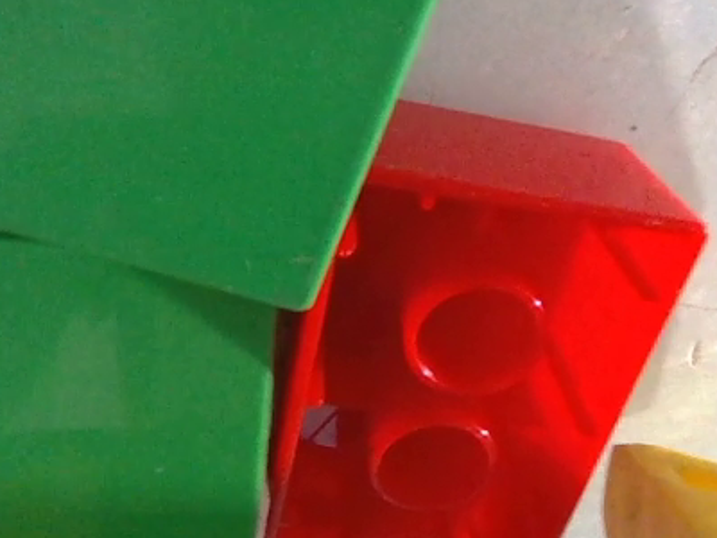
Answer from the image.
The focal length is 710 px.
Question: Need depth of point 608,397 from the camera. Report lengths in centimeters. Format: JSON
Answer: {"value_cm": 6.7}

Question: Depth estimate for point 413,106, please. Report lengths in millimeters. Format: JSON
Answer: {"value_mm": 72}

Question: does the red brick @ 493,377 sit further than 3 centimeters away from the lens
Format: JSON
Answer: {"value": true}

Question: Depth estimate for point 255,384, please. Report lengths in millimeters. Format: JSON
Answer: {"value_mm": 58}

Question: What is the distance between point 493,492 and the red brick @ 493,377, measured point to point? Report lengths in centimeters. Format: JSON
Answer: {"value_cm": 1.7}

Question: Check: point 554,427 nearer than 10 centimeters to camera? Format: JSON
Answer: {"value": true}

